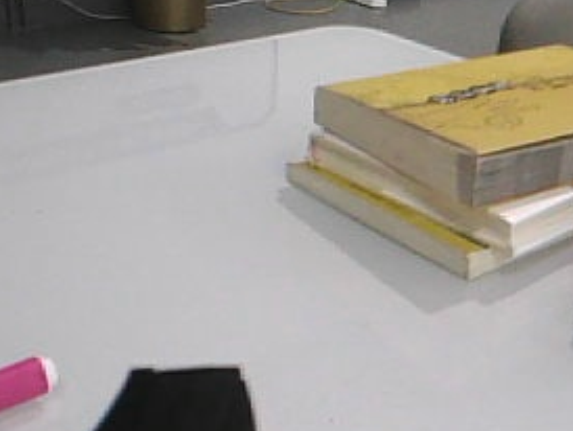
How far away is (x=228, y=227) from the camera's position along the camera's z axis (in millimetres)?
576

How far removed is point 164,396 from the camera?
11.0cm

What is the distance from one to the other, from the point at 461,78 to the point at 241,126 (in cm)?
17.1

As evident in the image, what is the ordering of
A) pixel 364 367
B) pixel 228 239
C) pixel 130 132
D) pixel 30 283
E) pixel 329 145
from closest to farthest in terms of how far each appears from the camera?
pixel 364 367, pixel 30 283, pixel 228 239, pixel 329 145, pixel 130 132

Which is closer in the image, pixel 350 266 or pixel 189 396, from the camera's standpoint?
pixel 189 396

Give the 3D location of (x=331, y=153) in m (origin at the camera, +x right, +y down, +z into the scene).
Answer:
(0.026, -0.036, 0.601)

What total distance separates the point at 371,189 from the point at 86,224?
155 mm

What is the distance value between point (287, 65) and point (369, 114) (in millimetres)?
286

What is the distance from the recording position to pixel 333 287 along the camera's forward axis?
517 mm

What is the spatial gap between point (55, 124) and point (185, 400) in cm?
62.4

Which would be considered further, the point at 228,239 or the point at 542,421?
the point at 228,239

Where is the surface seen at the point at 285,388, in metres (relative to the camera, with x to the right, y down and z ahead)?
(0.000, 0.072, 0.439)

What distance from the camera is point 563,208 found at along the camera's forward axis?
534 millimetres

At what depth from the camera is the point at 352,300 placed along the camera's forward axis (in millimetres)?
505

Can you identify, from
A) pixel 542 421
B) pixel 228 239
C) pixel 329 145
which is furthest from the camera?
pixel 329 145

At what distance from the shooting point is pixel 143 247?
0.551m

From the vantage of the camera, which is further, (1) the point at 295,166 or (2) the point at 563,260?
(1) the point at 295,166

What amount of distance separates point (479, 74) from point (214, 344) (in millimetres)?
263

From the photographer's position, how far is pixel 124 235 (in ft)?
1.856

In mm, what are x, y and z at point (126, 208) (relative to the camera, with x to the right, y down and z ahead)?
(-89, -5, 595)

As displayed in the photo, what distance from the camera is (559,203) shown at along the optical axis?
52.8 centimetres

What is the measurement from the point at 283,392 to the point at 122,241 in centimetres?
16.0

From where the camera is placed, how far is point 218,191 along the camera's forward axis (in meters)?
0.619
